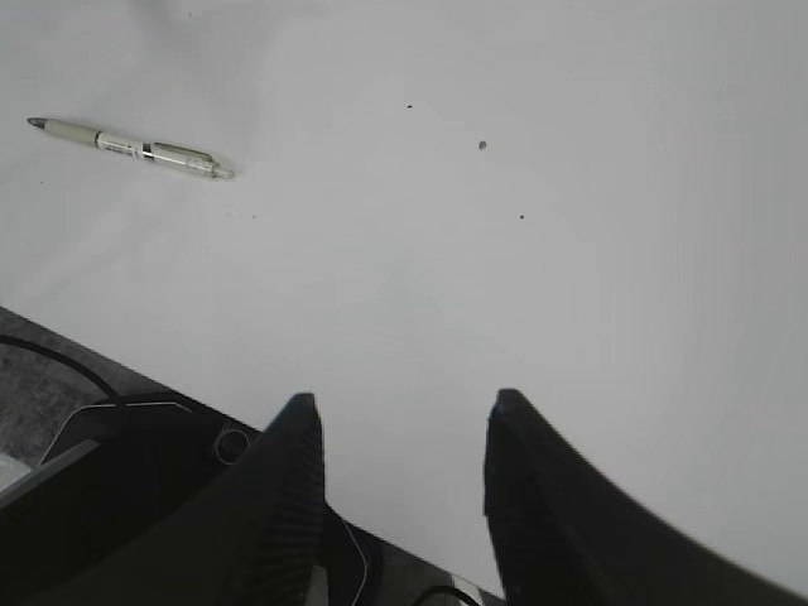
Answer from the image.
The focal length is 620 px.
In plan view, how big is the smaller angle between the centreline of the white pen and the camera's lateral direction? 16 degrees.
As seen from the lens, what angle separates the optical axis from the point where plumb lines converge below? 12 degrees.
